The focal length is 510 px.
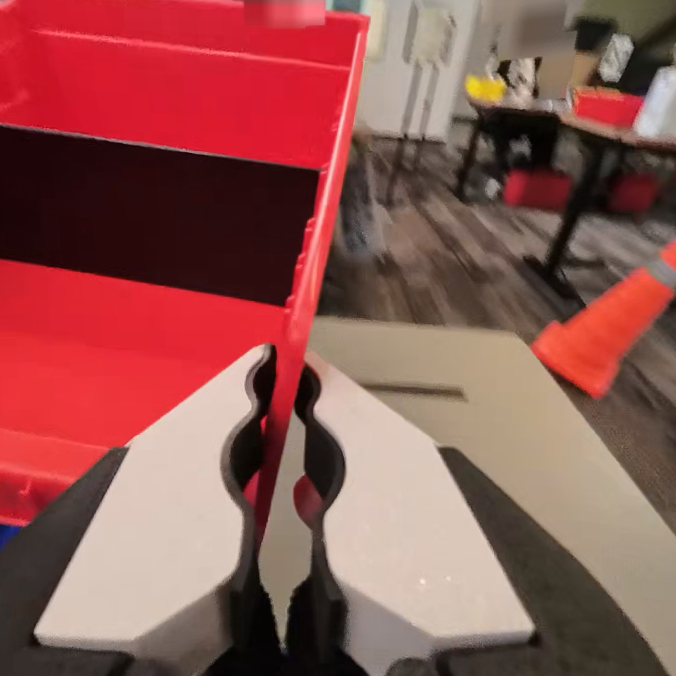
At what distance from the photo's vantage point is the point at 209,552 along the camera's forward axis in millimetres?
69

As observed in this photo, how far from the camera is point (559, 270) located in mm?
3165

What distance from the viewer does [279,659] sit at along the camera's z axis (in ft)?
0.897

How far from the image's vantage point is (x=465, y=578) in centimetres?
6.9

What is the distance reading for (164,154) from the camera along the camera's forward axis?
0.215m

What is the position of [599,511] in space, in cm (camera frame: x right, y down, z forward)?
(23.5, 16.6, 47.5)

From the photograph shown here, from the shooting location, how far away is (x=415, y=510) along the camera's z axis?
8.0cm

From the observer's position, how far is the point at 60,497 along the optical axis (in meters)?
0.077

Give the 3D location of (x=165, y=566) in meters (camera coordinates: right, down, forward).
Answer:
(-0.025, 0.033, 0.066)

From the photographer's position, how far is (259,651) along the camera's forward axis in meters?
0.266

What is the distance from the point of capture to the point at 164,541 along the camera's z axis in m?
0.071
